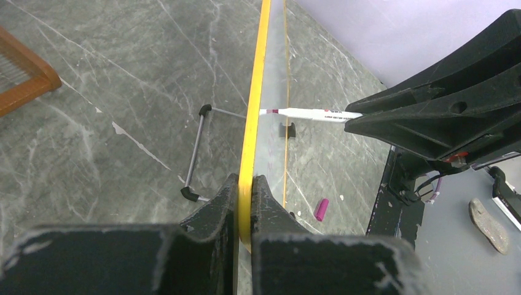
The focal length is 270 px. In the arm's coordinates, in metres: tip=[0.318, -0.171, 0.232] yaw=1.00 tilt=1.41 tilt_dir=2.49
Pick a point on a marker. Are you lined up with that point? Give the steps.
Marker: at (311, 114)
Going straight down, the gripper lands at: (249, 180)
Gap right in the picture: about 0.063 m
Gap up in the picture: about 0.077 m
Picture right, in the arm's axes = (cos(yaw), sin(yaw)) = (cos(1.00), sin(1.00)) = (0.540, 0.841)
Picture up, in the arm's axes = (-sin(yaw), cos(yaw)) = (-0.841, 0.540)
Move = gap right * picture right + gap up * picture up = 0.063 * (0.540, 0.841) + 0.077 * (-0.841, 0.540) = (-0.031, 0.095) m
Goal = tip + move = (0.318, -0.171) + (-0.031, 0.095) = (0.287, -0.076) m
Length of the move = sqrt((-0.031)^2 + 0.095^2) = 0.100 m
Lined up (within 0.02 m)? 0.100 >= 0.02, so no
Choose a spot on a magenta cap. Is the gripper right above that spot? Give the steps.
Magenta cap: at (322, 206)
Going straight down, the gripper lands at: (249, 180)
Gap right in the picture: about 0.238 m
Gap up in the picture: about 0.079 m, ignoring height (the point only appears below the landing spot because of the viewpoint)
Picture right, in the arm's axes = (cos(yaw), sin(yaw)) = (cos(1.00), sin(1.00)) = (0.540, 0.841)
Picture up, in the arm's axes = (-sin(yaw), cos(yaw)) = (-0.841, 0.540)
Move = gap right * picture right + gap up * picture up = 0.238 * (0.540, 0.841) + 0.079 * (-0.841, 0.540) = (0.062, 0.243) m
Goal = tip + move = (0.318, -0.171) + (0.062, 0.243) = (0.380, 0.072) m
Length of the move = sqrt(0.062^2 + 0.243^2) = 0.251 m
Lined up (within 0.02 m)? 0.251 >= 0.02, so no
